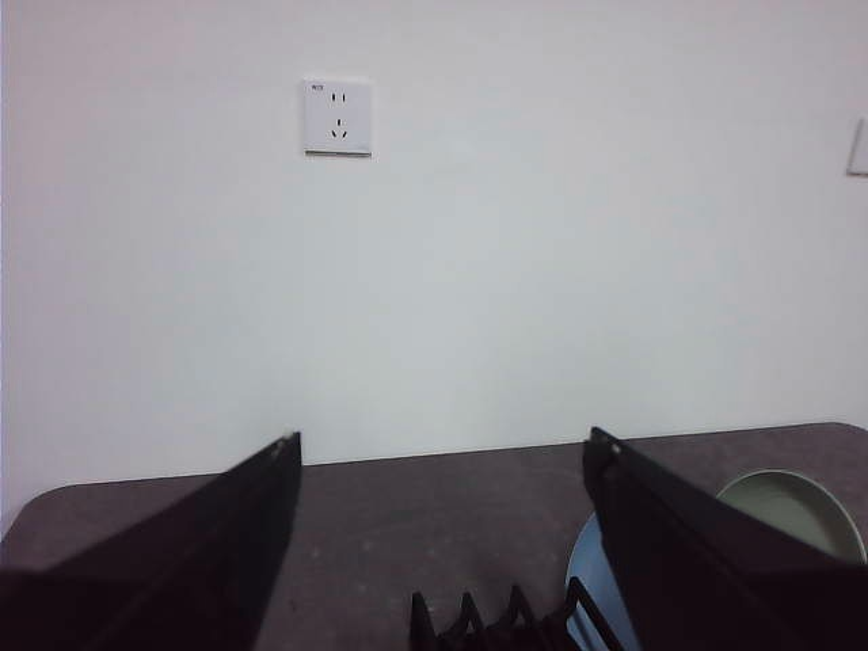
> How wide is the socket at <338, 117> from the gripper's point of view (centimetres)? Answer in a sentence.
A gripper closing on the socket at <338, 117> needs an opening of about 8.9 cm.
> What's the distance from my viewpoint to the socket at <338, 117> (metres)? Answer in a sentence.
Relative to the camera, the socket at <338, 117> sits at a depth of 0.794 m.
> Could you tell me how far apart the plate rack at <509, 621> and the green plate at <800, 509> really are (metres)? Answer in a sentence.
A straight line from the plate rack at <509, 621> to the green plate at <800, 509> would be 0.335 m long.
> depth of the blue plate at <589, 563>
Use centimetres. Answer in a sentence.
The range from the camera to the blue plate at <589, 563> is 66.8 cm.
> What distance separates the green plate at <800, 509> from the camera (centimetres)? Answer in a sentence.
The camera is separated from the green plate at <800, 509> by 66.4 cm.
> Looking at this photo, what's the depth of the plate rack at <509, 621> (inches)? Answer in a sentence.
The plate rack at <509, 621> is at a depth of 24.9 in.
